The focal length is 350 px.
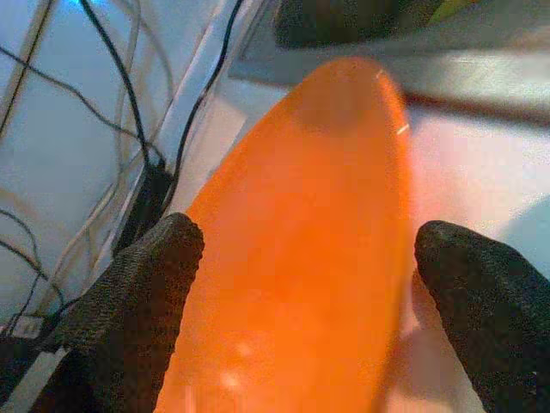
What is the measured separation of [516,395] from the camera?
61 millimetres

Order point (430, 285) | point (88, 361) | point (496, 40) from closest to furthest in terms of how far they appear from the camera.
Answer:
point (88, 361)
point (430, 285)
point (496, 40)

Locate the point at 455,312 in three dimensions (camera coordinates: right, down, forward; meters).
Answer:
(0.042, 0.025, 0.082)

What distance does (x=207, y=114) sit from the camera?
43.0 centimetres

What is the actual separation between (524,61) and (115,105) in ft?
1.436

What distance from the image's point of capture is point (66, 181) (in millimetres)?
449

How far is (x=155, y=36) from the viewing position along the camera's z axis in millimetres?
431

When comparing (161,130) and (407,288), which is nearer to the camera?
(407,288)

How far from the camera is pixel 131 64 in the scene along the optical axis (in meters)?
0.429

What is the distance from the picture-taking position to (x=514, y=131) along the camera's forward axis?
107 mm

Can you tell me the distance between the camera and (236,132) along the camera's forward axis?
33.2 cm

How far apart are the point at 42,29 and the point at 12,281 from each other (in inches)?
13.10

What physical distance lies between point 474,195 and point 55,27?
0.459 m

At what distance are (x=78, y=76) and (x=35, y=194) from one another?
16.2 centimetres

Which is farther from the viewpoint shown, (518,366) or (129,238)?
(129,238)

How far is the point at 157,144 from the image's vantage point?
47.3 centimetres

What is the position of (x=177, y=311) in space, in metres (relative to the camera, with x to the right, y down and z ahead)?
(-0.026, 0.026, 0.088)

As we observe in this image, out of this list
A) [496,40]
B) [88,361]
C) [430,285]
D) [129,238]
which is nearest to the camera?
[88,361]

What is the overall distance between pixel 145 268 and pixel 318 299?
82 mm

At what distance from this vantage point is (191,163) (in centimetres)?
41.1

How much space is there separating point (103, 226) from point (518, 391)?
1.702 feet

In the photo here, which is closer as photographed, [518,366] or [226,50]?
[518,366]

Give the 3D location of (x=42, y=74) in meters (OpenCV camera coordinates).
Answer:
(-0.273, -0.154, 0.393)
